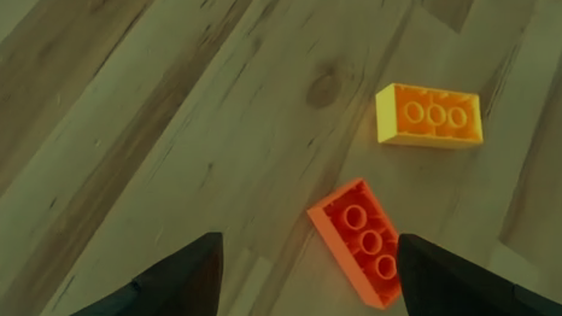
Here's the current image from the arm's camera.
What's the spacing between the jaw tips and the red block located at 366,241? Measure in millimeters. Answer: 116
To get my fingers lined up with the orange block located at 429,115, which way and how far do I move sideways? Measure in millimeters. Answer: right: 82
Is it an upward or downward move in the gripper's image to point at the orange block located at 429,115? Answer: up
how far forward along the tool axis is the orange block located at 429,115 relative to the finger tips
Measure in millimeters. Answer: 148
